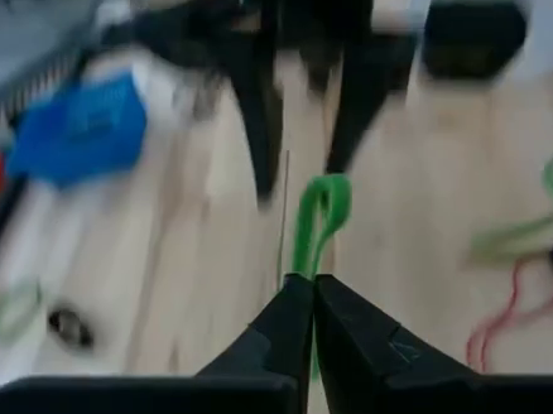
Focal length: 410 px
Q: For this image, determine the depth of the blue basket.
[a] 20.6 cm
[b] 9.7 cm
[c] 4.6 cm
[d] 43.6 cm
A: d
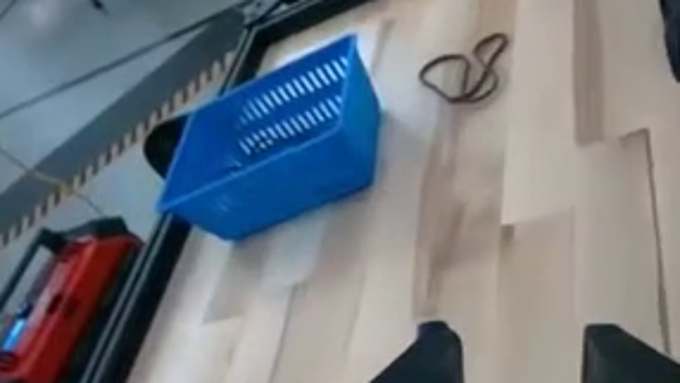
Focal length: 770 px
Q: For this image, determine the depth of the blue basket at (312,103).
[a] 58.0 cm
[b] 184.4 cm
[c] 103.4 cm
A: a
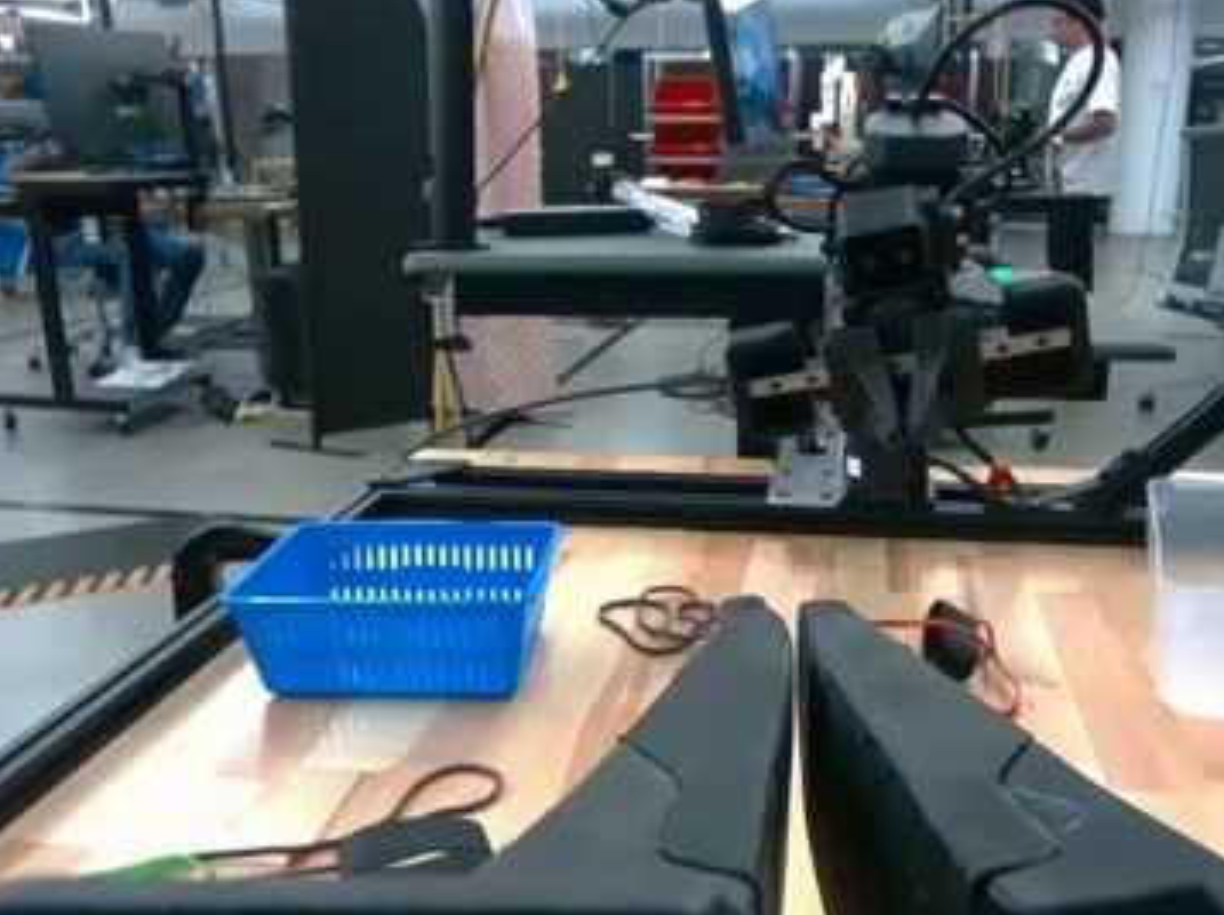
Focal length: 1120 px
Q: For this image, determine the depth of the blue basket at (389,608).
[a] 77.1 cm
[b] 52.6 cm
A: b
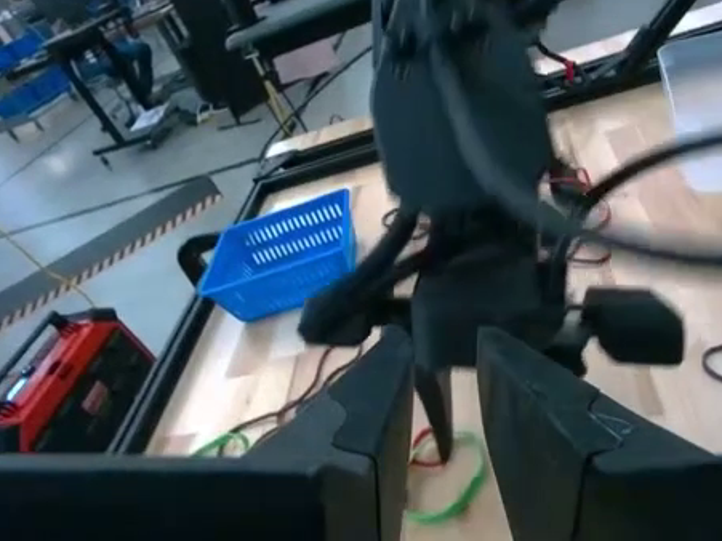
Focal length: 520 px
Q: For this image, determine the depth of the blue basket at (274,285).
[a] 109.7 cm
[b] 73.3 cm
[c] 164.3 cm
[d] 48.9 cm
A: d
